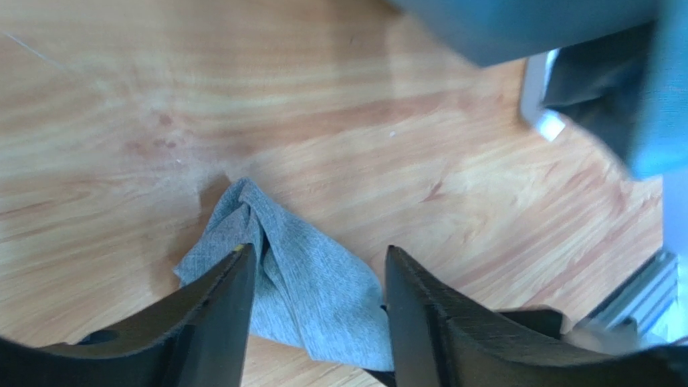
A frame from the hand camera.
The distance between the lens and point (42, 209) is 16 cm.
By my estimate, point (538, 273) is 43 cm from the camera.
The estimated depth of point (473, 21) from the camera is 19 cm.
